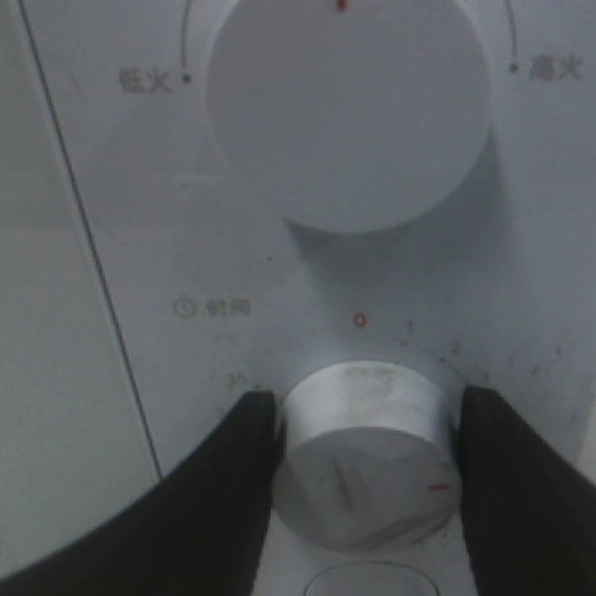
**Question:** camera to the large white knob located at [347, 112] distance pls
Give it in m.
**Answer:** about 0.080 m

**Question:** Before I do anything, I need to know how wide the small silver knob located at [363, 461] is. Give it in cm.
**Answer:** about 3.1 cm

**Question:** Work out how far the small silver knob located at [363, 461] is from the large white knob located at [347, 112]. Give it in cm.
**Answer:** about 6.2 cm

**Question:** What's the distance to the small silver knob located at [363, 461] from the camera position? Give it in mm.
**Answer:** about 110 mm

